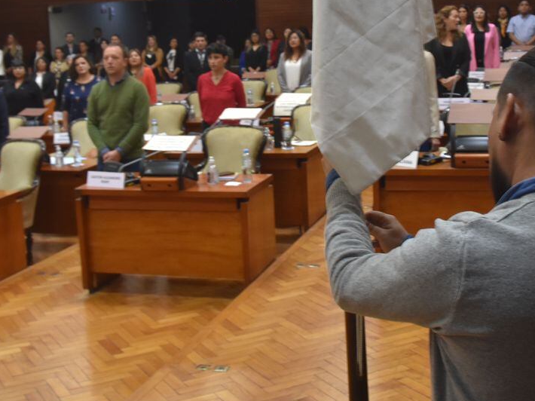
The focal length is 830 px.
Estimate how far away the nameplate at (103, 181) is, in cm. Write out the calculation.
Edge pixels: (86, 178), (125, 181)
Real size ≈ 27.4 cm
Size in pixels = √((125 - 86)² + (181 - 178)²) = 39 px
Distance = focal length × real size / size in pixels = 830 × 27.4 / 39 = 583.1 cm
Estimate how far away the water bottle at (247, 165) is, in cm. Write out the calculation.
Edge pixels: (247, 147), (247, 182)
Real size ≈ 25.5 cm
Size in pixels = 182 - 147 = 35 px
Distance = focal length × real size / size in pixels = 830 × 25.5 / 35 = 604.7 cm
